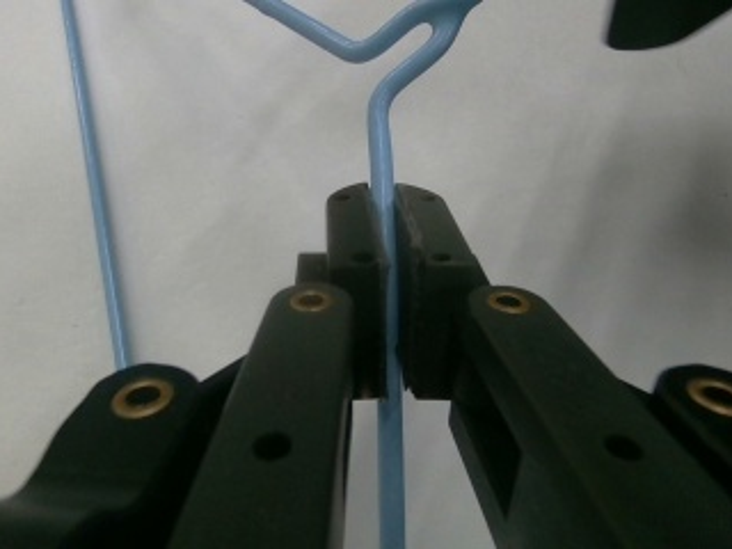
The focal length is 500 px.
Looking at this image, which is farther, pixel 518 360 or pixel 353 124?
pixel 353 124

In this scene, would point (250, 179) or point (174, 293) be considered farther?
point (250, 179)

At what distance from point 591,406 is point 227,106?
0.179 metres

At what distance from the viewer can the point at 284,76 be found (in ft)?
0.677

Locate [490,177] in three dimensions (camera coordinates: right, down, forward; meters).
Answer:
(0.051, -0.040, 0.203)

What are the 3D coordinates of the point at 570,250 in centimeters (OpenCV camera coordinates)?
(7.9, -0.9, 19.4)

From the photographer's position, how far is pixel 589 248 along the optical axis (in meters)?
0.196

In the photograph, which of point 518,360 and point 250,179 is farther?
point 250,179

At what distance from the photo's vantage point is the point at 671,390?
59 mm

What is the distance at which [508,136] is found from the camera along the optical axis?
0.216 m

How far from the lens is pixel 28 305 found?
14.4 centimetres

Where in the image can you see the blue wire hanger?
(383, 138)

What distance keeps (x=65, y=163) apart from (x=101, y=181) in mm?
15

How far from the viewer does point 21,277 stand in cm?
14.7

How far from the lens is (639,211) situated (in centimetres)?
21.1

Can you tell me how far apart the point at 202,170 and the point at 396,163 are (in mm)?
74

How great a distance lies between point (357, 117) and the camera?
8.03 inches

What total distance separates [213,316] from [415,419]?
70mm
